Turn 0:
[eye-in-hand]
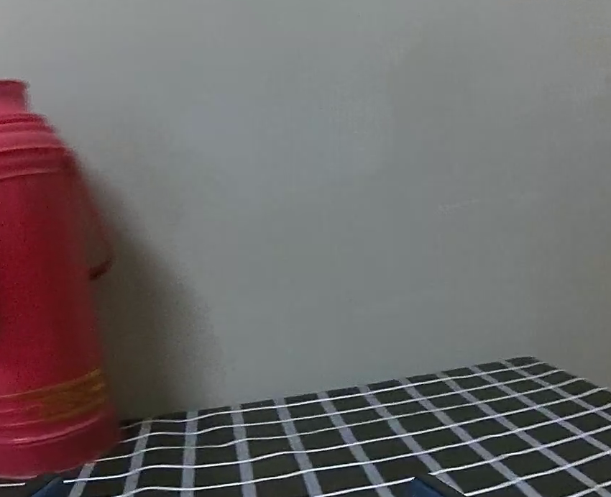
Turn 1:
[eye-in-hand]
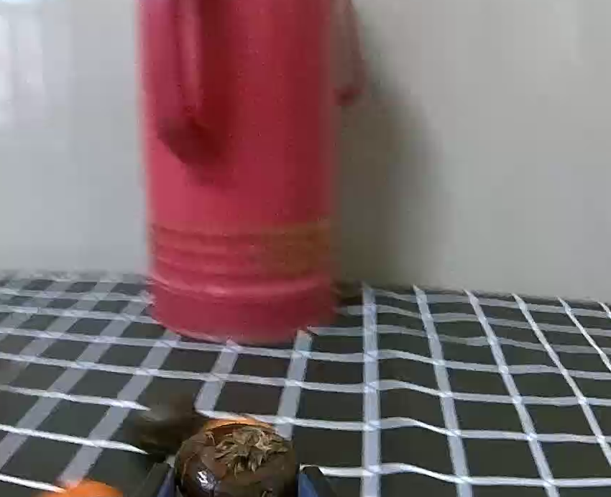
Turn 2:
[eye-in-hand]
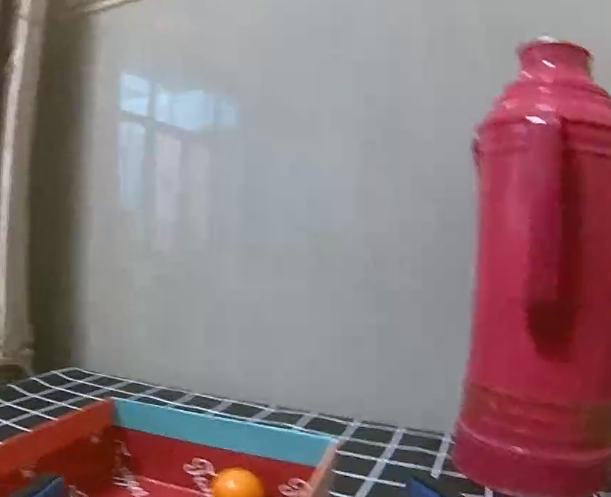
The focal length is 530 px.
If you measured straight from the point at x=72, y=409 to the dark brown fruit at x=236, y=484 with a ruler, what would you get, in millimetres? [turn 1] 199 millimeters.
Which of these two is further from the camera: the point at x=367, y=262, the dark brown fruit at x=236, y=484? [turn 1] The point at x=367, y=262.
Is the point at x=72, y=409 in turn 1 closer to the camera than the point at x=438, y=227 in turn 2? Yep.
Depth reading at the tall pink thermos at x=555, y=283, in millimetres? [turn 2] 327 millimeters.
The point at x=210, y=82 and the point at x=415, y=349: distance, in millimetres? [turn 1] 216 millimeters.
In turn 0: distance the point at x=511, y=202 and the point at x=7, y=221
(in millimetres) 552 millimeters.
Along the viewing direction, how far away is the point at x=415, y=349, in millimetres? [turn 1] 357 millimeters.
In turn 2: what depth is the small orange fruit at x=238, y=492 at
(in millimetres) 294 millimeters.
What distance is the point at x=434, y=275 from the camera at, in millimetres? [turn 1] 493 millimeters.
